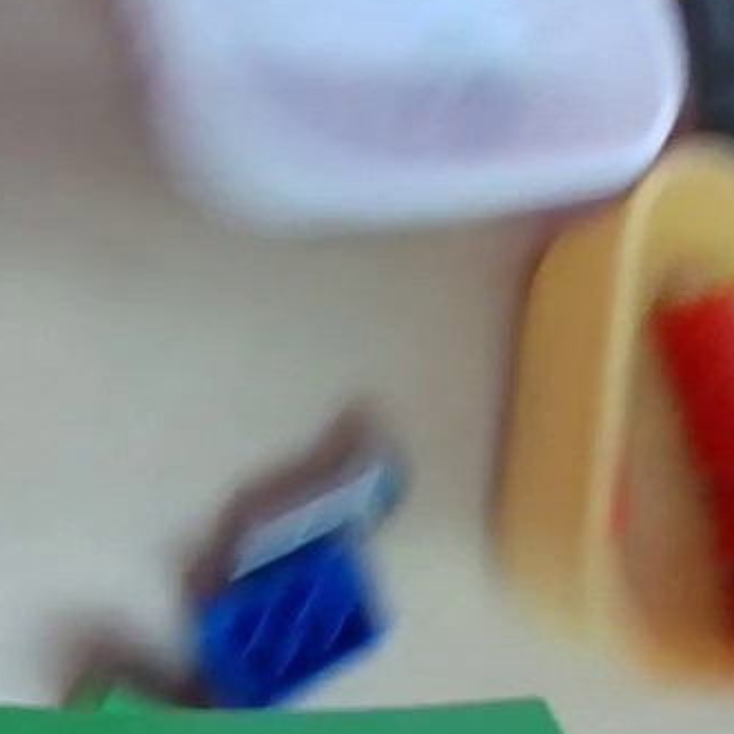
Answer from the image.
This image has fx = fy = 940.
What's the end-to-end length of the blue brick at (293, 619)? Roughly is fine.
5 cm
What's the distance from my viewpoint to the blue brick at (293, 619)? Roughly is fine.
24 cm
